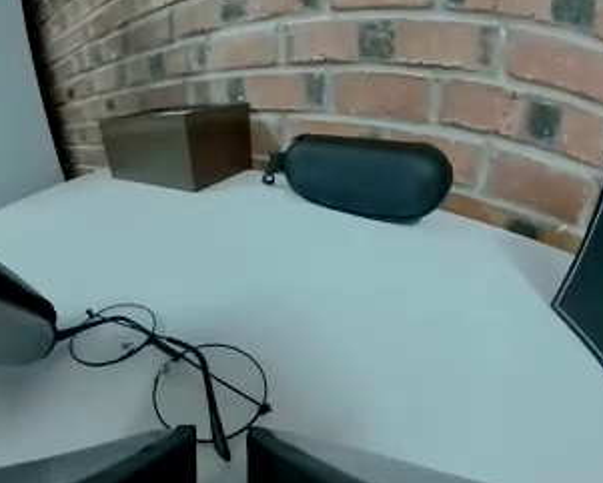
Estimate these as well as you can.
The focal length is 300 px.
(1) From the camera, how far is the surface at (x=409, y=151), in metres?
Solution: 0.268 m
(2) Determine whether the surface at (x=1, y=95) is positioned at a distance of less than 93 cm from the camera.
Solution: yes
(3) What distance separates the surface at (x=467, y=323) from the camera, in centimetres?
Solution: 18.4 cm
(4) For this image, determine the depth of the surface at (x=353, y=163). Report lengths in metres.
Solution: 0.284 m
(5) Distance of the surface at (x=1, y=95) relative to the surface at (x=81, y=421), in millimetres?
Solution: 794 mm
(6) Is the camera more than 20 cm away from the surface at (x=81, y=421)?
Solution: no
